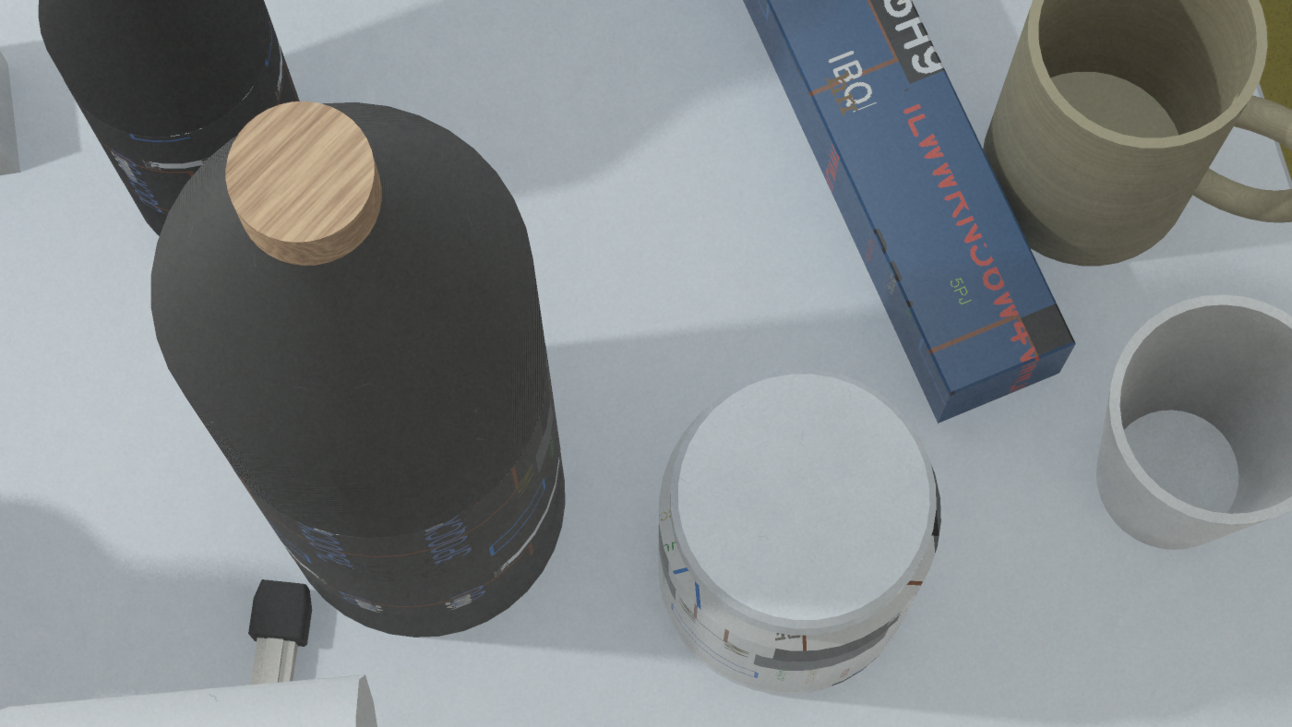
- i need the depth for the plug near 279,628
(in cm) Answer in JSON.
- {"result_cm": 83.1}
- i need the depth for the jar near 795,530
(in cm) Answer in JSON.
- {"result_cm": 74.1}
- i need the depth for the cup near 1200,423
(in cm) Answer in JSON.
- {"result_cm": 85.6}
- i need the depth for pixel 565,101
(in cm) Answer in JSON.
- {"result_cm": 88.9}
